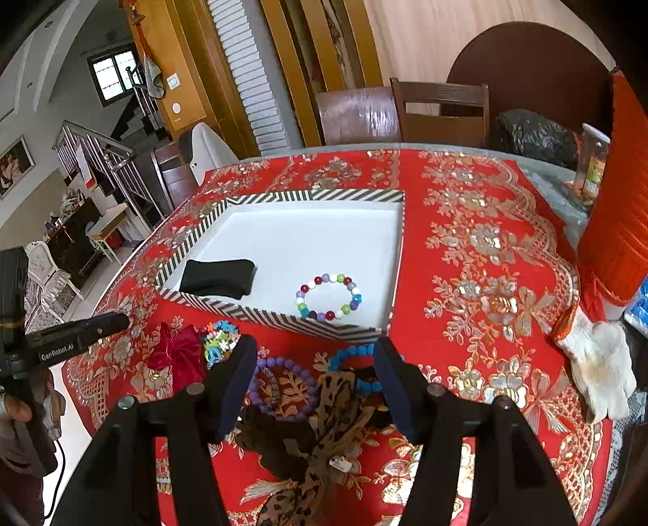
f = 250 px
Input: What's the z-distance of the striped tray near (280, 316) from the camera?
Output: 22.9 cm.
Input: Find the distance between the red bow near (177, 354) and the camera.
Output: 24.0 cm.
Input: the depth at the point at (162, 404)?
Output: 6.7 cm.
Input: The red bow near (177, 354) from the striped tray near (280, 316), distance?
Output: 13.2 cm.
